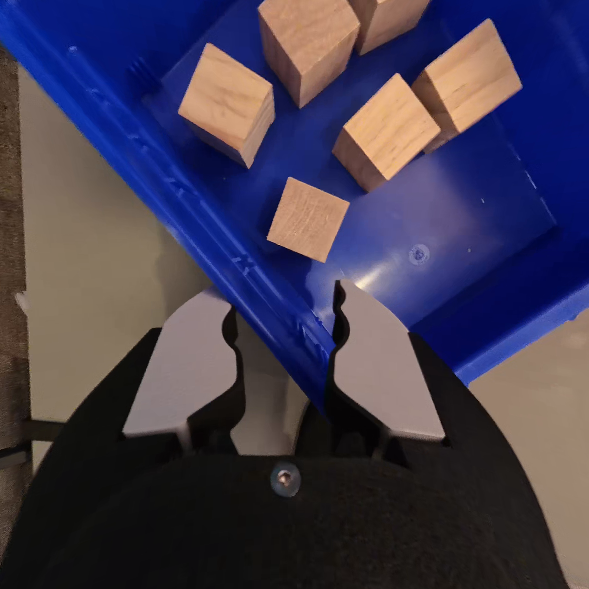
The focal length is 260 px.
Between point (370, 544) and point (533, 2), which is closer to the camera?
point (370, 544)

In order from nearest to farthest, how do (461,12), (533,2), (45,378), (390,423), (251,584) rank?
(251,584) < (390,423) < (533,2) < (461,12) < (45,378)

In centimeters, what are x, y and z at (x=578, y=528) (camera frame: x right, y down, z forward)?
(27.6, 22.8, 25.8)

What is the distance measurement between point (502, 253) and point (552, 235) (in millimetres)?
36

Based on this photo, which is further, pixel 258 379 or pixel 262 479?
pixel 258 379

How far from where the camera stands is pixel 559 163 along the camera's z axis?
16.8 centimetres

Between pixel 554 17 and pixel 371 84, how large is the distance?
0.087m

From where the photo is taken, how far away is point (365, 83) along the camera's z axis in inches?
6.90

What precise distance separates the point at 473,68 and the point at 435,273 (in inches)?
4.82

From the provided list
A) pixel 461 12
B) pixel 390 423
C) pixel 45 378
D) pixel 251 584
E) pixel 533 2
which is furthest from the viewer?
pixel 45 378

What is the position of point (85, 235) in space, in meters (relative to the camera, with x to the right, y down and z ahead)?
(-0.159, -0.045, 0.196)

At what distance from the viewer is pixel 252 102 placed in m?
0.137

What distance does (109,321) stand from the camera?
21.1 centimetres

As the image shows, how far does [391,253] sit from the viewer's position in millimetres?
201

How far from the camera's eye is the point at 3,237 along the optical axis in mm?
896

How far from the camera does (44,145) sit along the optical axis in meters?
0.183

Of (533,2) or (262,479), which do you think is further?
(533,2)

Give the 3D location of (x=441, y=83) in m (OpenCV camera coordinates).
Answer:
(0.078, -0.113, 0.142)

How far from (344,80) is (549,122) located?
0.125m

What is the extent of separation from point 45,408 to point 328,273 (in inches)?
10.83

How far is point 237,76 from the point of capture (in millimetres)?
134

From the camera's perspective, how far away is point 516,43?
146 millimetres

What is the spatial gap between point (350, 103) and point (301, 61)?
0.053m
